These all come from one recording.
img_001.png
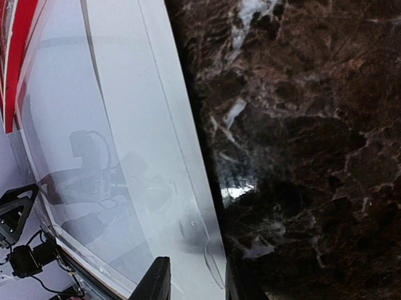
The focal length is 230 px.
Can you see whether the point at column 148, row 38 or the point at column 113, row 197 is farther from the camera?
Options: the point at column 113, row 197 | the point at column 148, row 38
the point at column 113, row 197
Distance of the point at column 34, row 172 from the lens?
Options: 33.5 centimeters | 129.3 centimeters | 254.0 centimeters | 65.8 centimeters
33.5 centimeters
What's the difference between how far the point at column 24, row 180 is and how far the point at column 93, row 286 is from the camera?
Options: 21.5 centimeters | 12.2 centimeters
21.5 centimeters
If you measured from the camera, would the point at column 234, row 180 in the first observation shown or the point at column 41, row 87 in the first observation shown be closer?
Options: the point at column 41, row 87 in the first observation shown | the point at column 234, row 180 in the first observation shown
the point at column 234, row 180 in the first observation shown
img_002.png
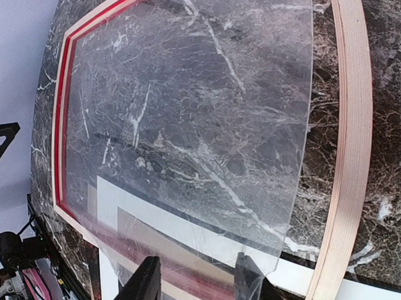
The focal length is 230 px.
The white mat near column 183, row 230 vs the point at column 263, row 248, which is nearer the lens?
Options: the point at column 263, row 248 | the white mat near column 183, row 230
the point at column 263, row 248
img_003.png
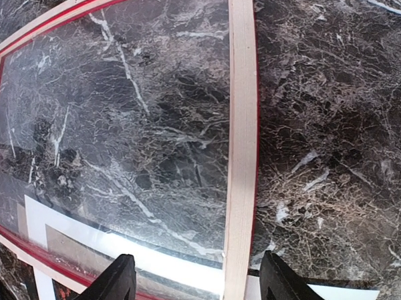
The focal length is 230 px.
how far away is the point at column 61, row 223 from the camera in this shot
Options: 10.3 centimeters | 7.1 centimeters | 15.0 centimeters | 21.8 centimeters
21.8 centimeters
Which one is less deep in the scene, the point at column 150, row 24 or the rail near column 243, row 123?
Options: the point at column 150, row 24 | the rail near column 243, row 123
the rail near column 243, row 123
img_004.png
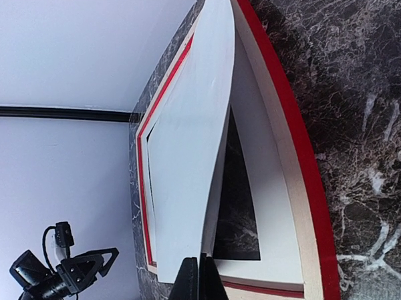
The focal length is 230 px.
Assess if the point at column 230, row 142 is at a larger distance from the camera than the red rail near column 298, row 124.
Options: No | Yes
Yes
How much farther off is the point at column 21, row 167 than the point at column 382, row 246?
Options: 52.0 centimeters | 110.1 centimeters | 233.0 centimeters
52.0 centimeters
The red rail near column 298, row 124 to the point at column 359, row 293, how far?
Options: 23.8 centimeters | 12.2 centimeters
12.2 centimeters
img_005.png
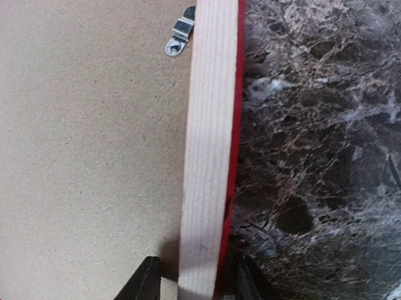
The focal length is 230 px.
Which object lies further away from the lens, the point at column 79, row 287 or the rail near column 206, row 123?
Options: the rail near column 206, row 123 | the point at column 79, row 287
the point at column 79, row 287
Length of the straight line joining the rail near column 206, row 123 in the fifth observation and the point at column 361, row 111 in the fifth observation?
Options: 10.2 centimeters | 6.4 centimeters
6.4 centimeters
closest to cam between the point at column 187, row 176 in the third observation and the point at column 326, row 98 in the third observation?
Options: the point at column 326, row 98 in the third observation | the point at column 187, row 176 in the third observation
the point at column 326, row 98 in the third observation
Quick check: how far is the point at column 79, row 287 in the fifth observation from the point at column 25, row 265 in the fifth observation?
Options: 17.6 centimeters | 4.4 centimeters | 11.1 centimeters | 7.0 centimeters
7.0 centimeters
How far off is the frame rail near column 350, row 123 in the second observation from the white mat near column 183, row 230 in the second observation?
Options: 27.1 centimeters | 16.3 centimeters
16.3 centimeters
